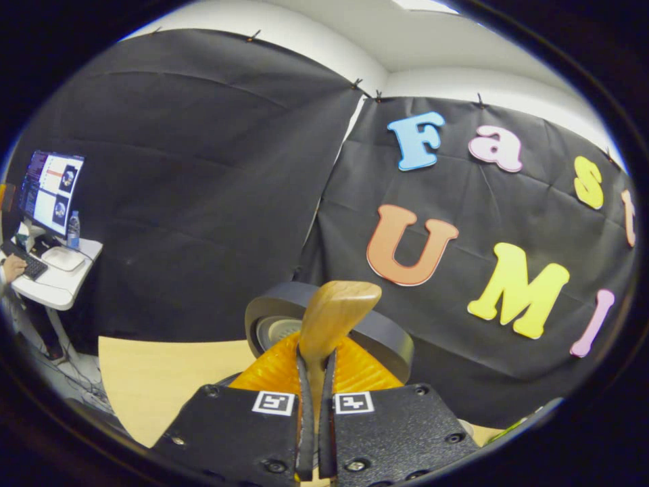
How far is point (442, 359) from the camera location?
1.934ft

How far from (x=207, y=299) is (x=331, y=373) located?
0.968m

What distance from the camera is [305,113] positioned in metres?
0.886

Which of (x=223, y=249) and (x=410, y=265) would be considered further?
(x=223, y=249)

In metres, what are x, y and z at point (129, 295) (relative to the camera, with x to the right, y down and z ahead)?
(-0.848, 0.257, 0.636)

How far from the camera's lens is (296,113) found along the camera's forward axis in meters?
0.881

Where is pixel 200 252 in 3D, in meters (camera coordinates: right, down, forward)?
(-0.530, 0.043, 0.827)

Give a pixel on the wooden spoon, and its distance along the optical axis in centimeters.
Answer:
(332, 318), 9.8 centimeters

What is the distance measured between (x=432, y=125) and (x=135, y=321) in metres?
1.743

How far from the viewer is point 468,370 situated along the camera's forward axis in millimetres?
511

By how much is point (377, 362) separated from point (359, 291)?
0.048m

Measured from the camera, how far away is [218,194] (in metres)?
0.844

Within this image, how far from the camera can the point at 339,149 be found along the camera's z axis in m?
1.040

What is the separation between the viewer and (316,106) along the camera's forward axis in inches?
35.19

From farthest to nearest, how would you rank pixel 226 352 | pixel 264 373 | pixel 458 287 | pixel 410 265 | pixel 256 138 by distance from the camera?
pixel 256 138 → pixel 410 265 → pixel 458 287 → pixel 226 352 → pixel 264 373

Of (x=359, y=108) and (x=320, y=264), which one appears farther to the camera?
(x=359, y=108)

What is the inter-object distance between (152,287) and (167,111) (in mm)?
893

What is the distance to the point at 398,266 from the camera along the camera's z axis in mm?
782
